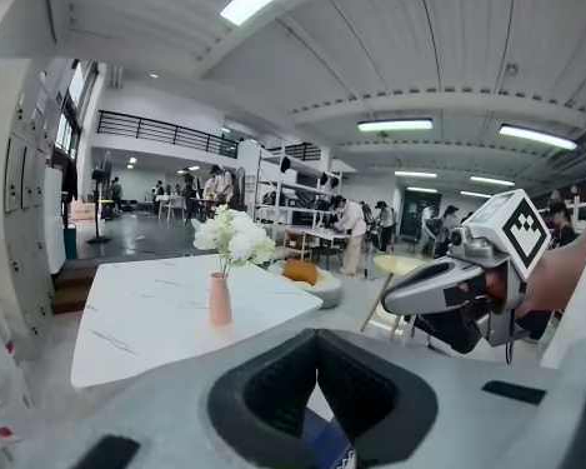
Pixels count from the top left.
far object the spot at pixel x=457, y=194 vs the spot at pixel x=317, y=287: spot at pixel x=457, y=194
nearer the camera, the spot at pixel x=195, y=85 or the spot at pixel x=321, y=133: spot at pixel x=195, y=85
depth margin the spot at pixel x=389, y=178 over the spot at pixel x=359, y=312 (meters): 2.5
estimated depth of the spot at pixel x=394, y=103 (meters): 2.2
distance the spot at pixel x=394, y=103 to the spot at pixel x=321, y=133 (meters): 2.0
